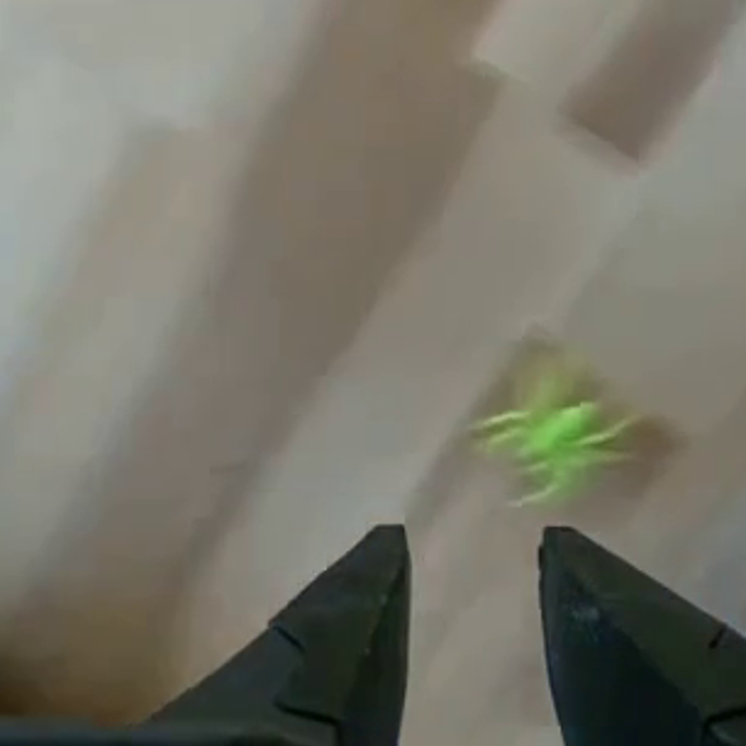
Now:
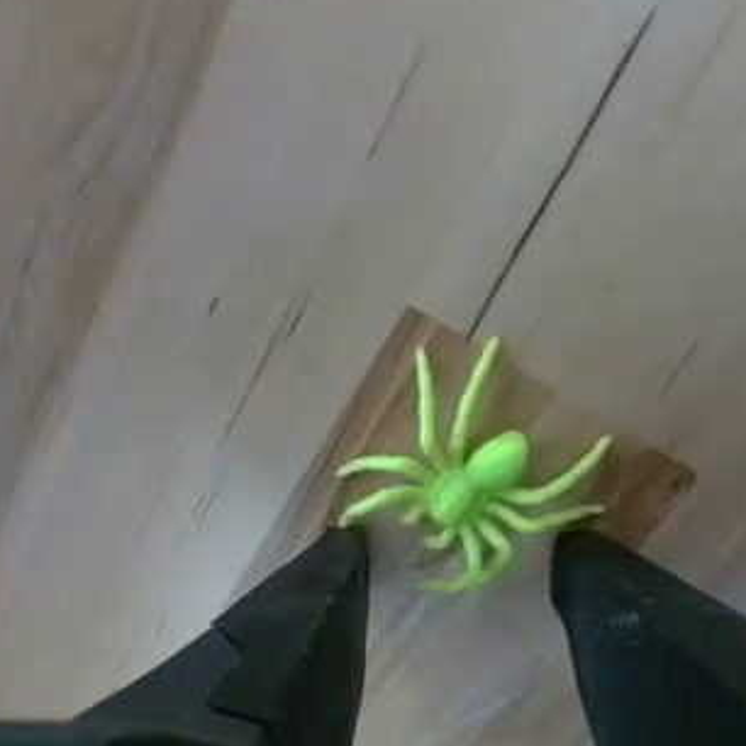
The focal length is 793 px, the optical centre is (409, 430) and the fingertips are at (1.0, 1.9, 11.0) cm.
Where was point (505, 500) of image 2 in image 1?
[577, 442]
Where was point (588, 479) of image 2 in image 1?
[628, 432]
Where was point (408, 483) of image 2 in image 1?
[524, 426]
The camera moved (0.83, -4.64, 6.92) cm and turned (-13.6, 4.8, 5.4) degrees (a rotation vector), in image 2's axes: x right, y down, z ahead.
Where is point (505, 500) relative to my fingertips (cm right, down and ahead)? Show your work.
Same point in image 1: (577, 442)
Lens distortion: small
Corrected for the turn = (577, 442) rotated by (13.6, -4.8, -5.4) degrees = (503, 239)
Parallax in y = 239 - 500 = -261 px
Pixels from centre = 239 - 430 = -191 px
Depth = (focal length * move down - pixels from centre * move ahead) / parallax = (793 * (-4.64) - (-191) * 6.92) / (-261) = (-3679.52 - (-1321.72)) / (-261) = -2357.8 / (-261) = 9.0 cm
Right of the camera = (x - centre x) * depth / focal length = (505 - 409) * 9.0 / 793 = 1.1 cm
Down from the camera = (y - centre y) * depth / focal length = (500 - 430) * 9.0 / 793 = 0.8 cm
Offset = (right, down, depth) - fingertips = (1.1, 0.8, 9.0) - (1.0, 1.9, 11.0) = (0.1, -1.1, -2.0) cm
If I closed now, would that point be between the fingertips? maybe
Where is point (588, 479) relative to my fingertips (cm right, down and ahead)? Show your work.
Same point in image 1: (628, 432)
Lens distortion: small
Corrected for the turn = (628, 432) rotated by (13.6, -4.8, -5.4) degrees = (554, 224)
Parallax in y = 224 - 479 = -255 px
Pixels from centre = 224 - 430 = -206 px
Depth = (focal length * move down - pixels from centre * move ahead) / parallax = (793 * (-4.64) - (-206) * 6.92) / (-255) = (-3679.52 - (-1425.52)) / (-255) = -2254 / (-255) = 8.8 cm
Right of the camera = (x - centre x) * depth / focal length = (588 - 409) * 8.8 / 793 = 2.0 cm
Down from the camera = (y - centre y) * depth / focal length = (479 - 430) * 8.8 / 793 = 0.5 cm
Offset = (right, down, depth) - fingertips = (2.0, 0.5, 8.8) - (1.0, 1.9, 11.0) = (1.0, -1.4, -2.2) cm
If I closed now, would that point be between the fingertips? no
